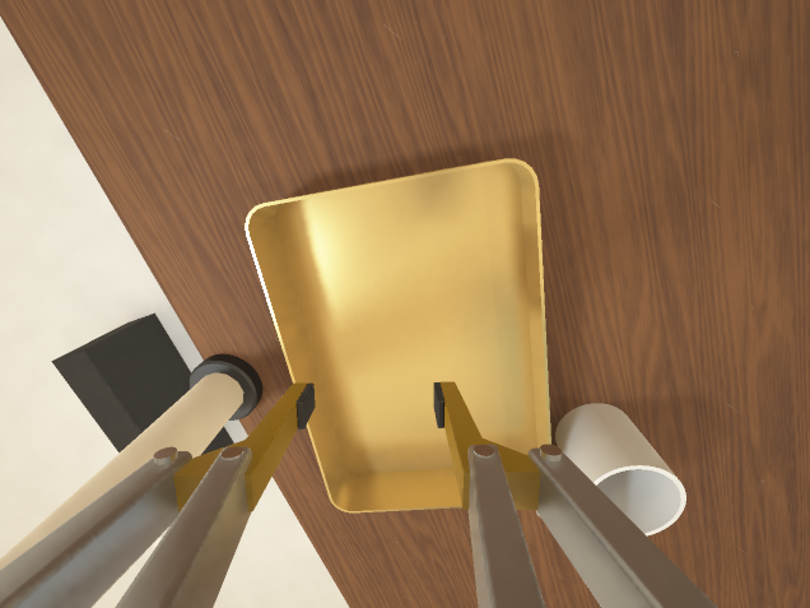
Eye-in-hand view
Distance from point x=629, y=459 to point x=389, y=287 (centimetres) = 29.7
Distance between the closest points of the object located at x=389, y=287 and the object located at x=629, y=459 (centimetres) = 1.9
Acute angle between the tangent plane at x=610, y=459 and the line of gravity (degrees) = 1
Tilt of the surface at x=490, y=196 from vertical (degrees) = 90
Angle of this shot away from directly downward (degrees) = 21
